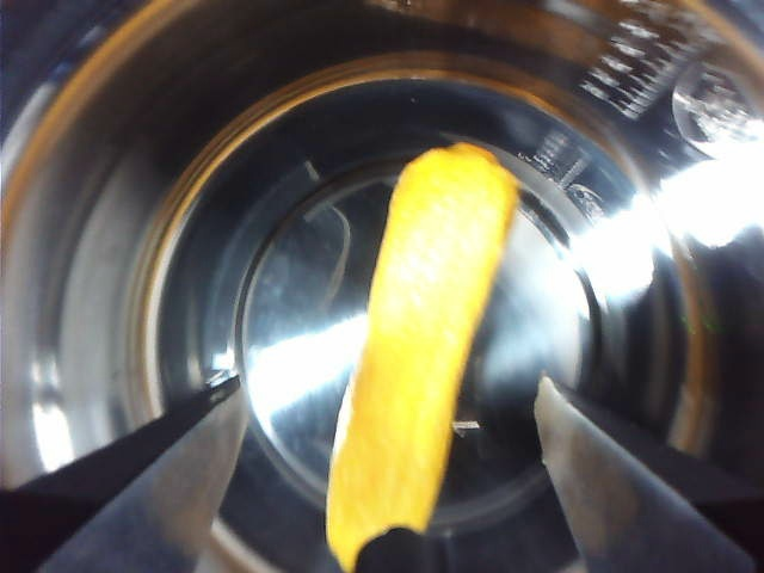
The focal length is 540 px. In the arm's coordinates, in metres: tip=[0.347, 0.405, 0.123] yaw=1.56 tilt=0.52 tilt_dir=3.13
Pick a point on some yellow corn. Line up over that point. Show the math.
Yellow corn: pixel (424, 346)
Going straight down, the gripper lands at: (390, 386)
Gap right in the picture ≈ 0.009 m
Gap up in the picture ≈ 0.011 m
Picture right, in the arm's axes = (cos(yaw), sin(yaw)) = (cos(1.56), sin(1.56)) = (0.011, 1.000)
Picture up, in the arm's axes = (-sin(yaw), cos(yaw)) = (-1.000, 0.011)
Move = gap right * picture right + gap up * picture up = 0.009 * (0.011, 1.000) + 0.011 * (-1.000, 0.011) = (-0.011, 0.009) m
Target = tip + move = (0.347, 0.405) + (-0.011, 0.009) = (0.336, 0.414) m
Distance to move = sqrt((-0.011)^2 + 0.009^2) = 0.014 m
Lined up already (within 0.02 m)? 0.014 < 0.02, so yes
